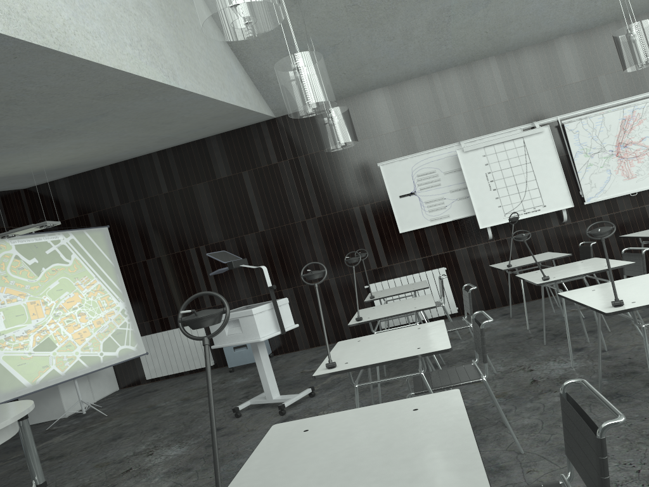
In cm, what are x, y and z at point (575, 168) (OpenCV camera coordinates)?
(326, -98, 731)

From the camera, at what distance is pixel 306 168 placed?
25.7 feet

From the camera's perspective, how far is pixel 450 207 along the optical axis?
7.51 meters

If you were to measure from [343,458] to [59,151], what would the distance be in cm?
521

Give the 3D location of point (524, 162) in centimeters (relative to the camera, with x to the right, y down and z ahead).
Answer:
(256, -103, 719)

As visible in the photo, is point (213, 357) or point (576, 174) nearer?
point (576, 174)

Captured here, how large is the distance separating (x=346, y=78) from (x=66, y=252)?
4189 millimetres

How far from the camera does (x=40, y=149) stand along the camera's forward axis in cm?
531

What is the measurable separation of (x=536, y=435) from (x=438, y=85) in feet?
18.2

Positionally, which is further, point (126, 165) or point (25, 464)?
point (126, 165)

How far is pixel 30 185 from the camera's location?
8.25 m

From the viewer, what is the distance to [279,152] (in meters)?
7.91

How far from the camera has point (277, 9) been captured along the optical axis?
98.3 inches

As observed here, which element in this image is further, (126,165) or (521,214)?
(126,165)

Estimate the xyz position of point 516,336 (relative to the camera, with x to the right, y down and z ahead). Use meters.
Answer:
(1.90, 0.92, 5.56)

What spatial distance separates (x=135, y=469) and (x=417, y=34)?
5555mm

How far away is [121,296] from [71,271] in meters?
0.75

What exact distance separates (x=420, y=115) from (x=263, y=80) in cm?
217

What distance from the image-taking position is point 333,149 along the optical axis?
5.87 m

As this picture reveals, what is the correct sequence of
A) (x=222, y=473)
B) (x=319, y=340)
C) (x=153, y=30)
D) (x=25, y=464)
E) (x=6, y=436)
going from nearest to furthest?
1. (x=6, y=436)
2. (x=222, y=473)
3. (x=153, y=30)
4. (x=25, y=464)
5. (x=319, y=340)

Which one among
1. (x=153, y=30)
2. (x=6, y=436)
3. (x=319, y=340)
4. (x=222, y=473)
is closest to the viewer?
(x=6, y=436)

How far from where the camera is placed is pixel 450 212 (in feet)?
24.7

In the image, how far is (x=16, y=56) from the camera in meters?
2.60
